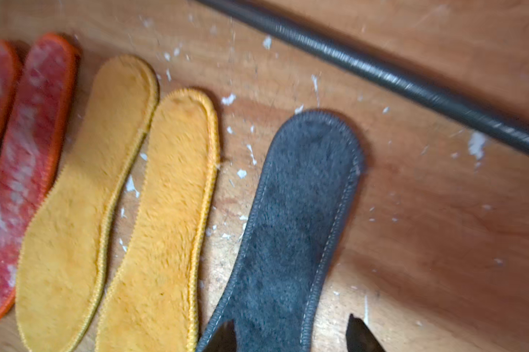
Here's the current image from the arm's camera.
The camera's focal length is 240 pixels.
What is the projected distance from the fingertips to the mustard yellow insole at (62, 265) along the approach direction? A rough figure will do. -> Looks like 0.09 m.
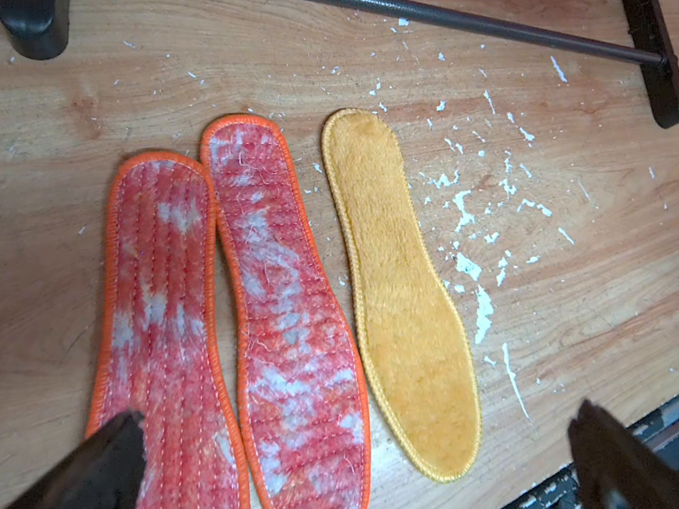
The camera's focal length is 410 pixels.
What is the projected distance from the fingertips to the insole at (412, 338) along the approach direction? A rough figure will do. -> Looks like 0.14 m.
